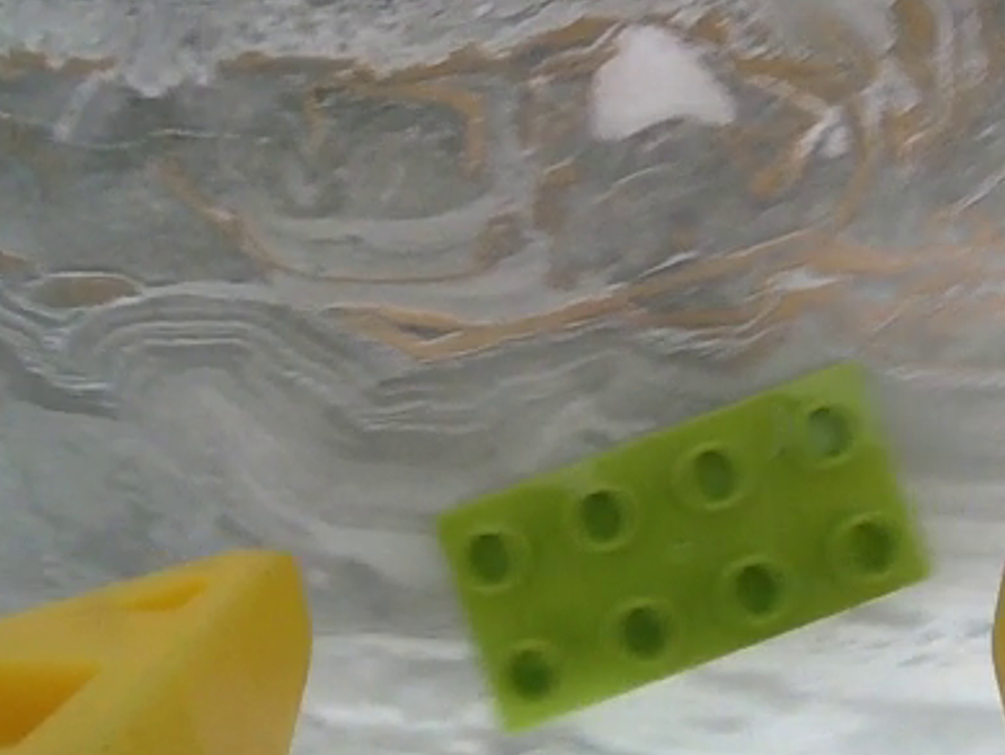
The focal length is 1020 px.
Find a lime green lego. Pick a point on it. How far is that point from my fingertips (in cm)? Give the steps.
Where the fingertips would meet: at (649, 608), depth ≈ 9.3 cm
Lime green lego: at (613, 572), depth ≈ 13.7 cm
Ahead = object depth - fingertip depth = 13.7 - 9.3 = 4.4 cm
Right of the fingertips ≈ -0.4 cm
Down from the fingertips ≈ 1.2 cm
Straight-line distance = sqrt(ahead^2 + right^2 + down^2) = sqrt(4.4^2 + (-0.4)^2 + 1.2^2) = 4.6 cm
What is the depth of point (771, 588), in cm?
13.5
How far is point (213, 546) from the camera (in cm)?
15.1
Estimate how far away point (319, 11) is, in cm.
16.0
